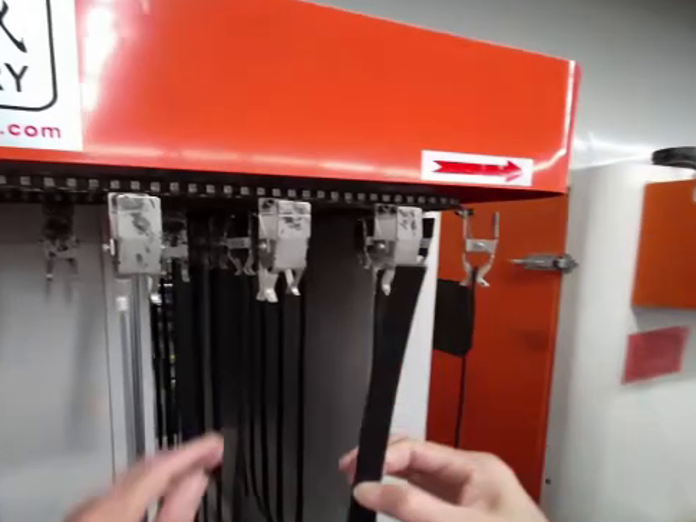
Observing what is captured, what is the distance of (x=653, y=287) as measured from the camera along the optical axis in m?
1.07

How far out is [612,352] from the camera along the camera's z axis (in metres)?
1.10

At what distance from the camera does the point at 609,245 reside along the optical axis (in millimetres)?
1073

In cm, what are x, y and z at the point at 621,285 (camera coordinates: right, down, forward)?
(55.3, 7.1, 108.7)

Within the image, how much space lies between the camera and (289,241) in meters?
0.31

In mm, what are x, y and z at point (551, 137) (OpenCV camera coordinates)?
(897, -746, 2375)

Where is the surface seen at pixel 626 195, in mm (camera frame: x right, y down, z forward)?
(541, -170, 1059)

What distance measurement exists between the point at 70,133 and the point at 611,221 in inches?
41.98

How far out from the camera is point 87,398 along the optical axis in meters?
0.49

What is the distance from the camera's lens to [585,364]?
1.10 meters

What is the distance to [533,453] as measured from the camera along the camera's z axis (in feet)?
3.98

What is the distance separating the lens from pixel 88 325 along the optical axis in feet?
1.57

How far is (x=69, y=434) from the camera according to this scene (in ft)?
1.58
